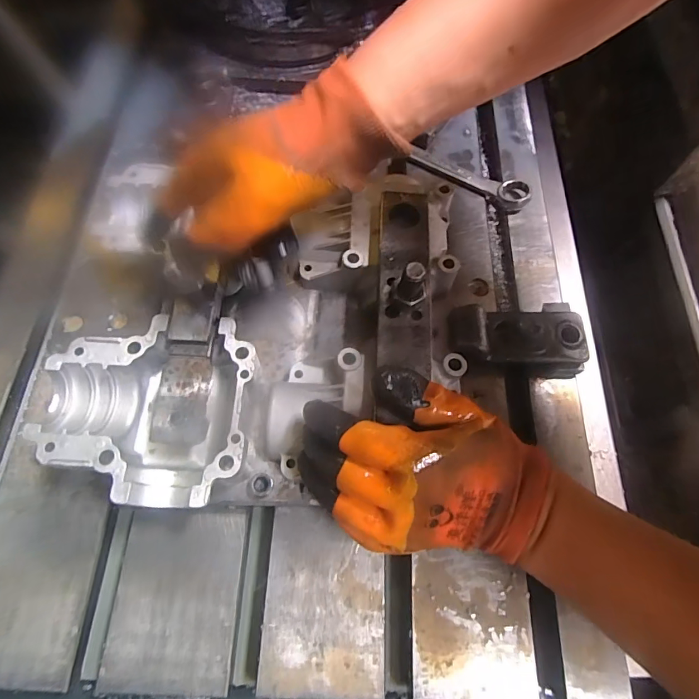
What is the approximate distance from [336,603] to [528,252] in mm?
371

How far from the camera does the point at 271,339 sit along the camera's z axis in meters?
0.376

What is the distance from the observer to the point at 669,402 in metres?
0.593

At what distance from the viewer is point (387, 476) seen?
0.825ft

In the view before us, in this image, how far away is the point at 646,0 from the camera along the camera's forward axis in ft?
0.796

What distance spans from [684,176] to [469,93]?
0.470 m

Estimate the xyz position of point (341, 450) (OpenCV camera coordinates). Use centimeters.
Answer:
(-0.4, 6.0, 25.9)

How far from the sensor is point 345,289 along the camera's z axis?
39.6 cm

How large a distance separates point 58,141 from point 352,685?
161.0cm

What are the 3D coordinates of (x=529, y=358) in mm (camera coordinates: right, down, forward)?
(157, 8, 379)

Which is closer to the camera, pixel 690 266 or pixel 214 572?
pixel 214 572

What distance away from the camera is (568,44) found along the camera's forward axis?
250 mm

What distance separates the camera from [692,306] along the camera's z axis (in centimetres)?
55.5

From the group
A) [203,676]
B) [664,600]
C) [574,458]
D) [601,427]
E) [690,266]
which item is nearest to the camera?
[664,600]

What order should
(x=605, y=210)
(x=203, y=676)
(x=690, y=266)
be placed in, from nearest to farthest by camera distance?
(x=203, y=676) → (x=690, y=266) → (x=605, y=210)

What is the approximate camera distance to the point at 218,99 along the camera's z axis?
0.502 meters

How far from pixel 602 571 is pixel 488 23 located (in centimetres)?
29.6

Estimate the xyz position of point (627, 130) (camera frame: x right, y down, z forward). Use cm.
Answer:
(42.6, -33.5, 66.4)

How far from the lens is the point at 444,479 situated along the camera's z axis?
24.4cm

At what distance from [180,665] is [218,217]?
0.301 metres

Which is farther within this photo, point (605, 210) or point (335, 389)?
point (605, 210)

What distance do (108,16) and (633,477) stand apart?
65.83 inches

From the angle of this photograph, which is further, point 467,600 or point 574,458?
point 574,458
